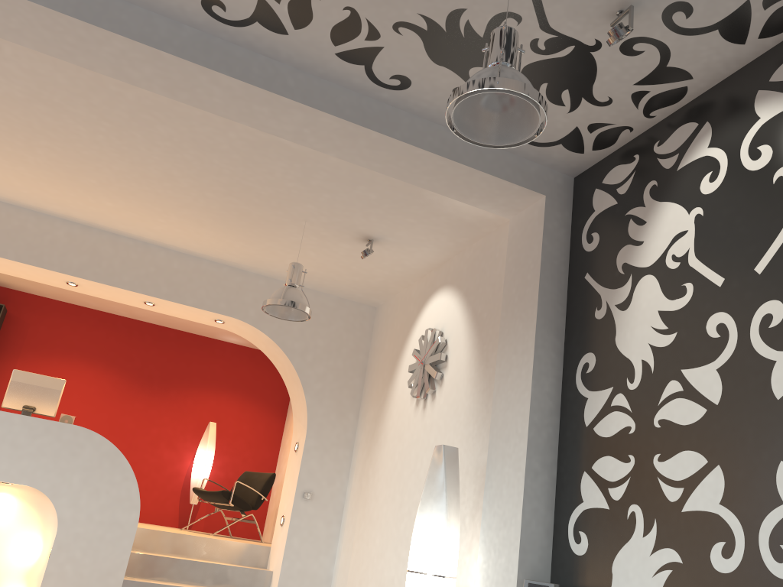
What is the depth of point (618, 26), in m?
2.914
